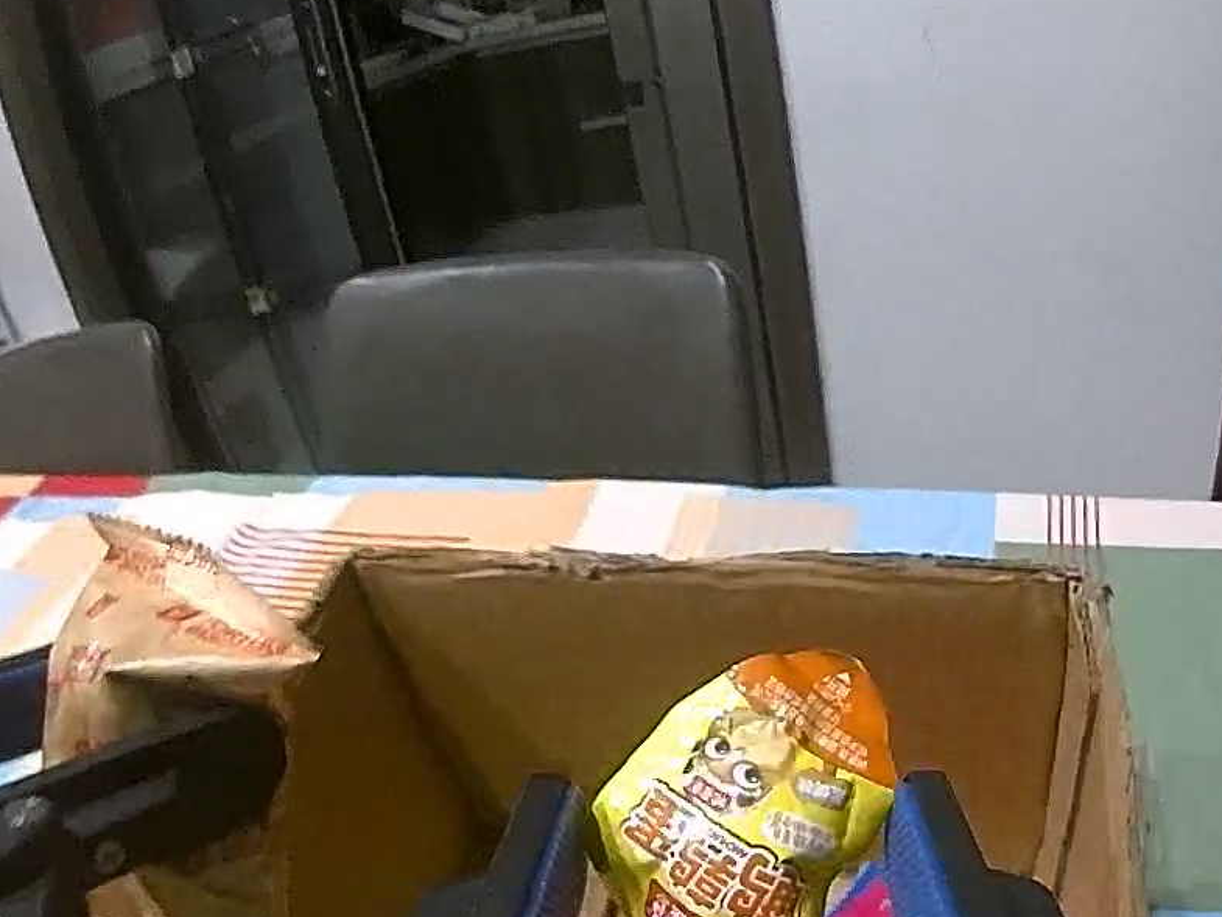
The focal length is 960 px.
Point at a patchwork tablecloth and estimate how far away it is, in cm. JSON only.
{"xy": [1221, 760], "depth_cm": 35.7}
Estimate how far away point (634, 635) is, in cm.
28.8
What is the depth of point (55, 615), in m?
0.579
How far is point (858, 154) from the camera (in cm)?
117.3
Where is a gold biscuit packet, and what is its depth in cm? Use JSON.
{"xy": [168, 612], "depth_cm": 14.0}
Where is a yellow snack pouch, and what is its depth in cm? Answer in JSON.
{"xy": [743, 816], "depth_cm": 11.5}
